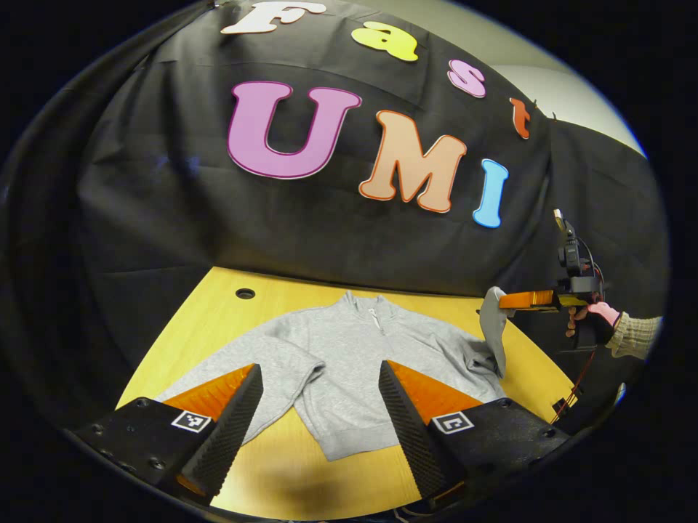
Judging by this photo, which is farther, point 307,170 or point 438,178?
point 438,178

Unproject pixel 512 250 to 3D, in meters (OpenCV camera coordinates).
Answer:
(0.698, -0.055, 0.811)

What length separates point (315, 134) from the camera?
0.494m

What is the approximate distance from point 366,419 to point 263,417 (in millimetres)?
160

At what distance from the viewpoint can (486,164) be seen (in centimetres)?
63.9

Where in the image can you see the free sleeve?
(265, 363)

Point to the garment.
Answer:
[347,363]

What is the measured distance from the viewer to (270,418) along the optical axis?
0.242 m

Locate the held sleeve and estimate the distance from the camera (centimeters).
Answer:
(495, 327), 40.0 centimeters

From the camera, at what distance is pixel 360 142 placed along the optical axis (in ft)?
1.743

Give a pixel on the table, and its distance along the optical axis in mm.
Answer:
(223,320), 428 mm

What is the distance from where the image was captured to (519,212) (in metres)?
0.741

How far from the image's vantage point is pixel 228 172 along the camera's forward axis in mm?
489

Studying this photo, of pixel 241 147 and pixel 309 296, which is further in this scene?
pixel 309 296

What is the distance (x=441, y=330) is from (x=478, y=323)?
195mm

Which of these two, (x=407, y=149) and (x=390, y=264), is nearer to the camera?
(x=407, y=149)

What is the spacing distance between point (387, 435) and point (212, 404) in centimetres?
31.7

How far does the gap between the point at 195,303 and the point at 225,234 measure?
23.3 cm

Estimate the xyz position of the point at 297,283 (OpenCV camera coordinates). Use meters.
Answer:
(-0.151, 0.074, 0.664)

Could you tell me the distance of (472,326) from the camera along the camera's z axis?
0.643 metres

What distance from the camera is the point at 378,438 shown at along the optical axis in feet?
0.825
